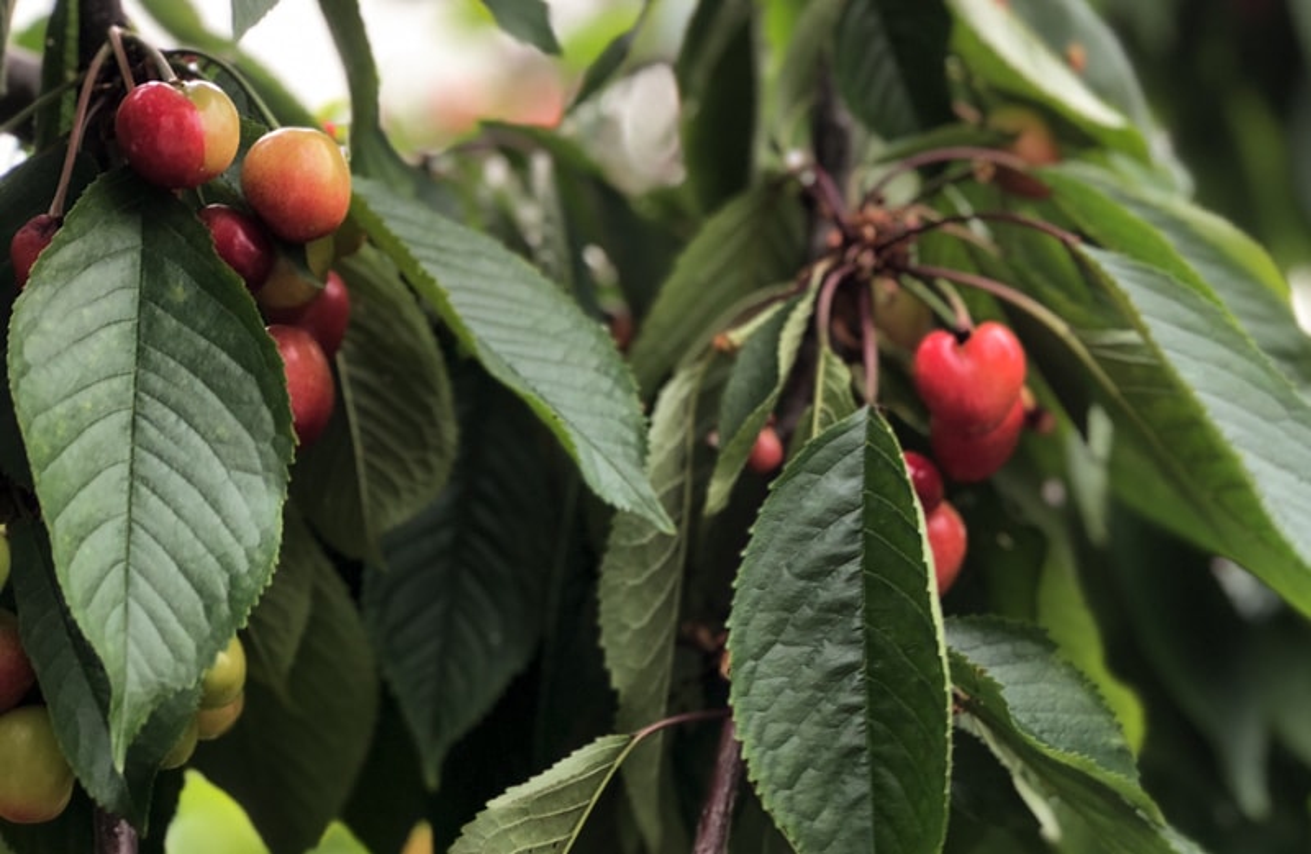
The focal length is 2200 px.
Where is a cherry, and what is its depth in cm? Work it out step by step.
Position in the image: (177, 131)
Edge pixels: (113, 125), (240, 138)
Apparent size = √((240 - 113)² + (138 - 125)²) = 128 px
True size ≈ 2.2 cm
Depth = focal length × true size / apparent size = 2200 × 2.2 / 128 = 37.8 cm
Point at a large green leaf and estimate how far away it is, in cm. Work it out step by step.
Position in the image: (653, 594)
Edge pixels: (649, 846), (675, 374)
Apparent size = √((675 - 649)² + (846 - 374)²) = 473 px
True size ≈ 9.8 cm
Depth = focal length × true size / apparent size = 2200 × 9.8 / 473 = 45.6 cm
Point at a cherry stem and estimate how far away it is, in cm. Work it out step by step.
Position in the image: (985, 217)
Edge pixels: (875, 245), (1077, 235)
Apparent size = √((1077 - 875)² + (245 - 235)²) = 202 px
True size ≈ 4.3 cm
Depth = focal length × true size / apparent size = 2200 × 4.3 / 202 = 46.8 cm
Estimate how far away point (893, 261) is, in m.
0.503
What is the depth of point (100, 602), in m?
0.347
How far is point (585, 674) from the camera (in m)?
0.513
